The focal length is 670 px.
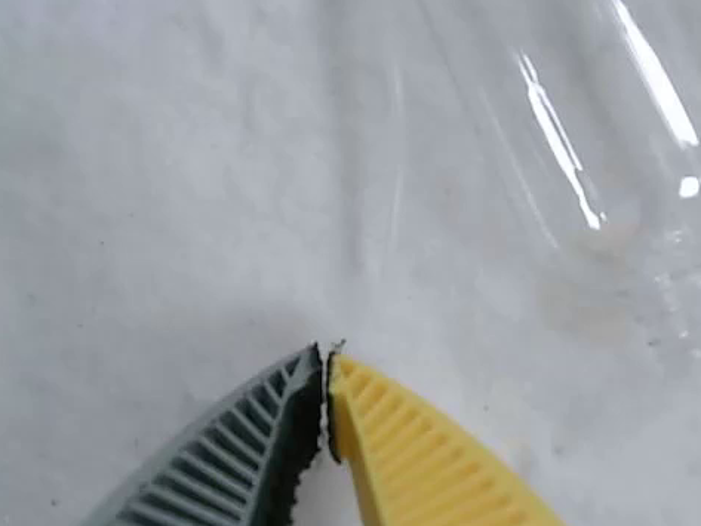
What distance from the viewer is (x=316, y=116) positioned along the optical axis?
15.0 cm

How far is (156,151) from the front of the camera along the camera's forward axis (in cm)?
15.8

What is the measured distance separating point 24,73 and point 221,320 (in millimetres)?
82

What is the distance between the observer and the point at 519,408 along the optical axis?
133 millimetres

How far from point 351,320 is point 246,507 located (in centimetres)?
6.0

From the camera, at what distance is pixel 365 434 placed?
0.348 feet

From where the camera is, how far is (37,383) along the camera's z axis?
0.157 meters

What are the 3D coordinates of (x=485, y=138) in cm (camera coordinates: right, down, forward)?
(2.9, -2.6, 14.1)

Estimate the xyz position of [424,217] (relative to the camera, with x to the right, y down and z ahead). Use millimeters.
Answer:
(16, -10, 142)

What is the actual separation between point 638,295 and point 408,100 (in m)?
0.063

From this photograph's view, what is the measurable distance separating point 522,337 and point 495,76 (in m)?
0.055

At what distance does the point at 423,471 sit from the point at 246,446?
0.088 feet

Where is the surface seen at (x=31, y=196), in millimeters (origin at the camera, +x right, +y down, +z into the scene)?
(-77, -16, 164)

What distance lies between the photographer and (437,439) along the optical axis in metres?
0.103

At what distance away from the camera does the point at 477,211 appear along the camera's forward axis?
0.457 feet

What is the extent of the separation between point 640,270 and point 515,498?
0.061 metres

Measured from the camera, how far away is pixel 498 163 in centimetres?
14.0

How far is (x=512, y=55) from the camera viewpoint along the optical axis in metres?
0.142
